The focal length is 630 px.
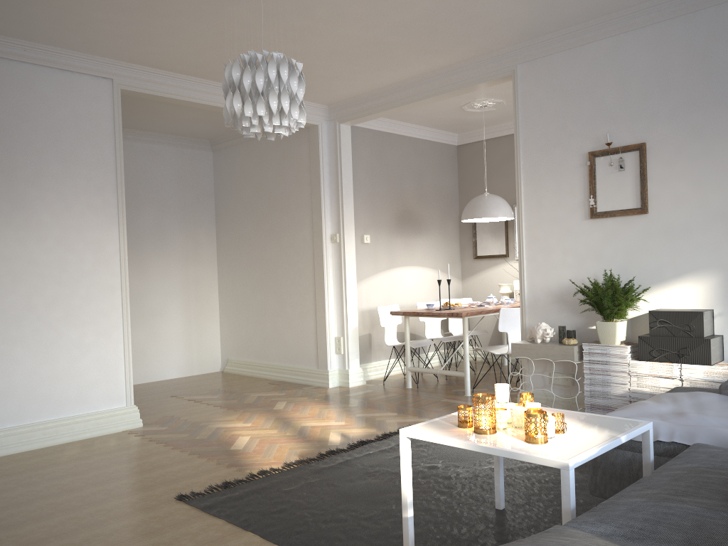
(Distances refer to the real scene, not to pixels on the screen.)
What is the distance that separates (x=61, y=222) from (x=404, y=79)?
3000 millimetres

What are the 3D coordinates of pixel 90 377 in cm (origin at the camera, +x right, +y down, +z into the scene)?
(-202, 69, 465)

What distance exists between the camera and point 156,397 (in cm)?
609

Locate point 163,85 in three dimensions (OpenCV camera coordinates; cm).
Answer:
(-161, -159, 506)

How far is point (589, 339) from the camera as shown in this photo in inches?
177

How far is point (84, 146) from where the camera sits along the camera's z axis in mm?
4647

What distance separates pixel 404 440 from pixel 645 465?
93 centimetres

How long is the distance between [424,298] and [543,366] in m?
2.72

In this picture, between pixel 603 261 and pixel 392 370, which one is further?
pixel 392 370

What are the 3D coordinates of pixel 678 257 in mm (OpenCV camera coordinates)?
(2018, -167, 4044)

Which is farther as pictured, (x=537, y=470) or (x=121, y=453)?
(x=121, y=453)

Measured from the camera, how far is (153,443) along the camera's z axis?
4.38 meters

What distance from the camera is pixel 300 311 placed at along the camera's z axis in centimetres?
658

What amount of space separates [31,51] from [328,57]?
2.08 meters

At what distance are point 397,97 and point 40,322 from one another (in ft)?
11.3

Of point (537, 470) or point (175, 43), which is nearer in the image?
point (537, 470)

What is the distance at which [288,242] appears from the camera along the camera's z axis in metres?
6.67

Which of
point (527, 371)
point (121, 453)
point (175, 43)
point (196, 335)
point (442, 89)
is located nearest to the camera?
point (121, 453)

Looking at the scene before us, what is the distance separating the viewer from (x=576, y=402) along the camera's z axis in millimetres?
4217

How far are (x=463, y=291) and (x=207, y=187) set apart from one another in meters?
3.38

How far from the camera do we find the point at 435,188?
7.54 meters

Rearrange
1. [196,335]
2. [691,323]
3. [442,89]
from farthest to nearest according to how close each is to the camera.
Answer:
[196,335]
[442,89]
[691,323]

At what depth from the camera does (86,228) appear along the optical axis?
4.64 meters
